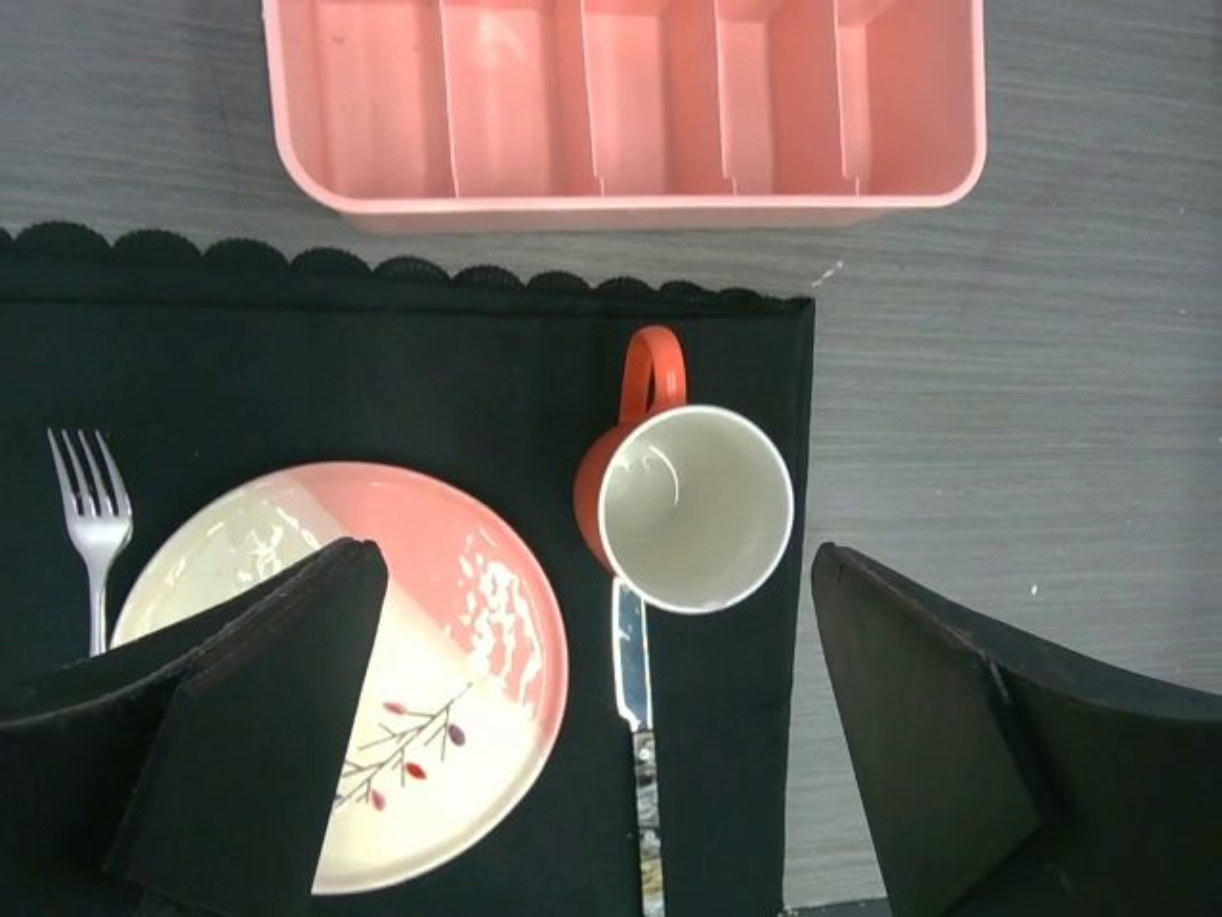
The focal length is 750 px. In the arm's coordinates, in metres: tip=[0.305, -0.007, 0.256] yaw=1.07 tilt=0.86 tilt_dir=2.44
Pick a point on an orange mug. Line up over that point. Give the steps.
Orange mug: pixel (684, 488)
Spot straight below the gripper: (493, 482)
Offset right in the picture ≈ 0.095 m
Offset up in the picture ≈ -0.003 m
Picture right, in the arm's axes = (cos(yaw), sin(yaw)) = (cos(1.07), sin(1.07)) = (0.480, 0.877)
Picture up, in the arm's axes = (-sin(yaw), cos(yaw)) = (-0.877, 0.480)
Move = offset right × picture right + offset up × picture up = 0.095 × (0.480, 0.877) + (-0.003) × (-0.877, 0.480) = (0.048, 0.082) m
Target = tip + move = (0.305, -0.007) + (0.048, 0.082) = (0.353, 0.075) m
Length of the move = √(0.048² + 0.082²) = 0.095 m
Lined up already (within 0.02 m)? 0.095 ≥ 0.02, so no
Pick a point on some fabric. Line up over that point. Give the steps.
Fabric: pixel (226, 363)
Spot straight below the gripper: (493, 482)
Offset right in the picture ≈ -0.123 m
Offset up in the picture ≈ 0.057 m
Picture right, in the arm's axes = (cos(yaw), sin(yaw)) = (cos(1.07), sin(1.07)) = (0.480, 0.877)
Picture up, in the arm's axes = (-sin(yaw), cos(yaw)) = (-0.877, 0.480)
Move = offset right × picture right + offset up × picture up = -0.123 × (0.480, 0.877) + 0.057 × (-0.877, 0.480) = (-0.109, -0.081) m
Target = tip + move = (0.305, -0.007) + (-0.109, -0.081) = (0.196, -0.088) m
Length of the move = √((-0.109)² + (-0.081)²) = 0.136 m
Lined up already (within 0.02 m)? 0.136 ≥ 0.02, so no
